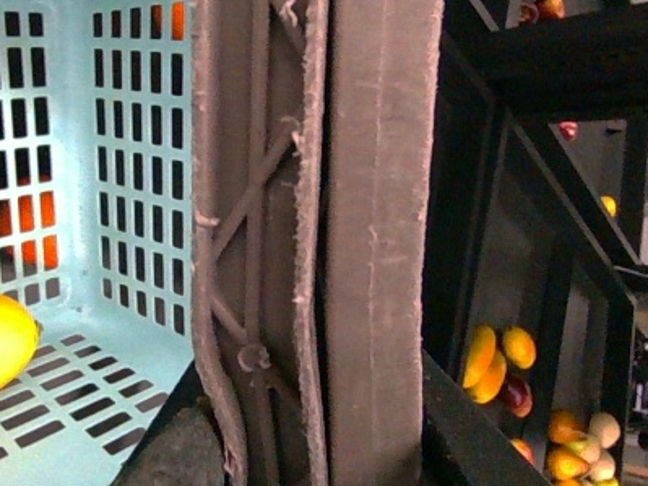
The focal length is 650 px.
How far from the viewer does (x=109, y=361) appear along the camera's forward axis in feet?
1.123

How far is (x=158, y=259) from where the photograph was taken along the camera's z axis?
35.0cm

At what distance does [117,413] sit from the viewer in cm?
30.8

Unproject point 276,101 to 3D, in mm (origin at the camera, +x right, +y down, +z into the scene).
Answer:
(-6, -17, 76)

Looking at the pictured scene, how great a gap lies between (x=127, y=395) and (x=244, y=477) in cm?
25.9

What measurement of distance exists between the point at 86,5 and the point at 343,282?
317mm

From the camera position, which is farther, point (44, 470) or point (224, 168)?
point (44, 470)

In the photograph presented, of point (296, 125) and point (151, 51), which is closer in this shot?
point (296, 125)

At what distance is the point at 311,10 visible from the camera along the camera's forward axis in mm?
70

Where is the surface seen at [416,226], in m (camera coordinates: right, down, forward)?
(0.010, -0.002, 0.074)

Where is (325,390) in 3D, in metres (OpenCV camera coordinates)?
(0.000, 0.018, 0.079)

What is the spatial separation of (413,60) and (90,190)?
0.334 meters

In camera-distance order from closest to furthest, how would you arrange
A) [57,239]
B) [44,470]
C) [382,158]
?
[382,158], [44,470], [57,239]

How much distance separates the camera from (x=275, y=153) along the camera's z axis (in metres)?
0.076

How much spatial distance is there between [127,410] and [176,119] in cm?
14.4

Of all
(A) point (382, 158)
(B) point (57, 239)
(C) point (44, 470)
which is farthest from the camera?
(B) point (57, 239)

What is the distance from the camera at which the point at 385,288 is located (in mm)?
74

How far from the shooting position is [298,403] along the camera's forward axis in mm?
80

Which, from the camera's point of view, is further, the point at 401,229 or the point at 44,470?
the point at 44,470

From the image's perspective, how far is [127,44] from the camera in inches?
12.58

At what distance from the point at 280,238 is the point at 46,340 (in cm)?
32.2

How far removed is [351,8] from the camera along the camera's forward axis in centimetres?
7.0
